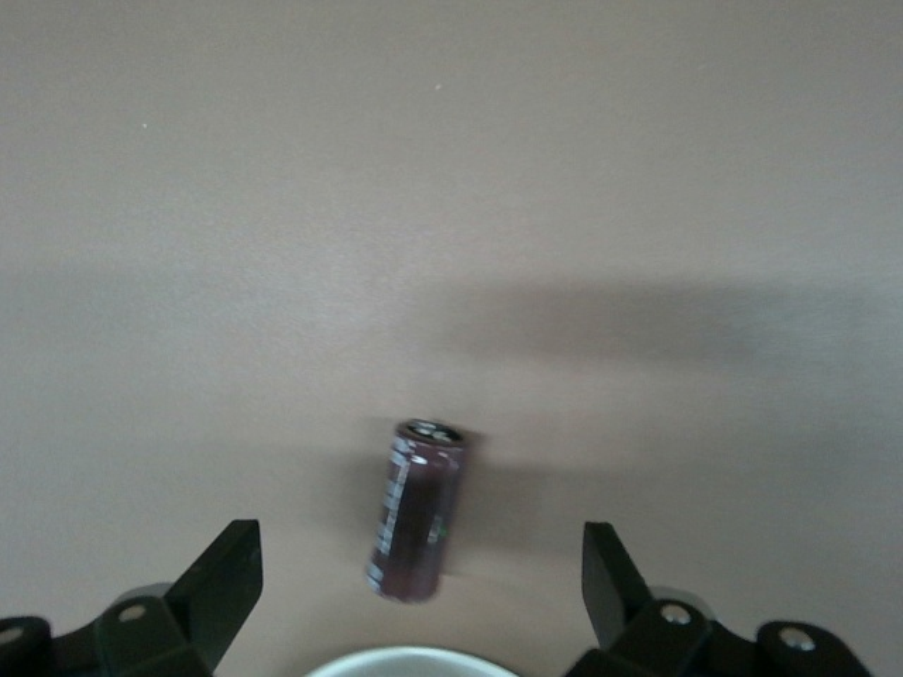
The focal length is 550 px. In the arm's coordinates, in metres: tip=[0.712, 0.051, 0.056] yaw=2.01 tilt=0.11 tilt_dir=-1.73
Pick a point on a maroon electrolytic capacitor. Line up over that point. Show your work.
Maroon electrolytic capacitor: at (428, 450)
Spot straight below the gripper: (436, 513)
Error right in the picture ≈ -0.002 m
Error up in the picture ≈ 0.024 m
Picture right, in the arm's axes = (cos(yaw), sin(yaw)) = (cos(2.01), sin(2.01)) = (-0.425, 0.905)
Picture up, in the arm's axes = (-sin(yaw), cos(yaw)) = (-0.905, -0.425)
Move = error right * picture right + error up * picture up = -0.002 * (-0.425, 0.905) + 0.024 * (-0.905, -0.425) = (-0.021, -0.012) m
New position = tip + move = (0.712, 0.051) + (-0.021, -0.012) = (0.691, 0.039) m
Length of the move = sqrt((-0.021)^2 + (-0.012)^2) = 0.024 m
Lined up to begin with (within 0.02 m)? 0.024 >= 0.02, so no
